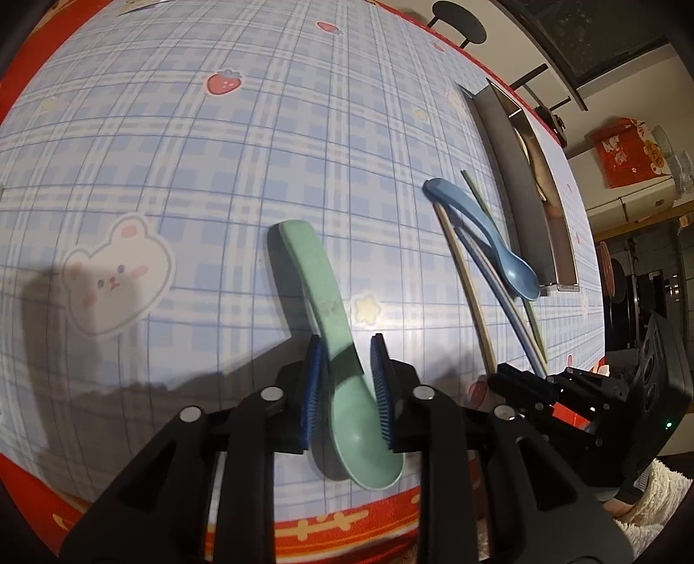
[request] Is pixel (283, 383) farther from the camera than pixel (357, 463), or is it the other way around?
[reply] pixel (357, 463)
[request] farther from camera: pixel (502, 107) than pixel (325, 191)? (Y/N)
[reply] Y.
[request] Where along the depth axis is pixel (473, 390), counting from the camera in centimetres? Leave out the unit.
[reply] 17.4
